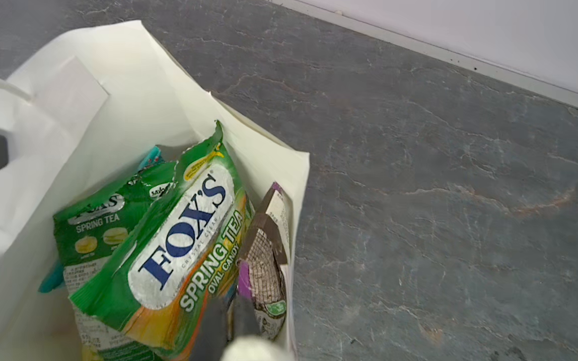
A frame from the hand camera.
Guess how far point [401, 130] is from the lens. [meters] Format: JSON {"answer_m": 0.450}
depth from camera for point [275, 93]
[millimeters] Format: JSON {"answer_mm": 458}
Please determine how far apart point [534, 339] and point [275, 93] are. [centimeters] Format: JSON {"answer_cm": 35.4}
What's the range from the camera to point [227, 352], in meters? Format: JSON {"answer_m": 0.076}
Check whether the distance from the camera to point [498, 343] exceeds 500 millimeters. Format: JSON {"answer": false}
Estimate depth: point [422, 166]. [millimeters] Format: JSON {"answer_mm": 437}
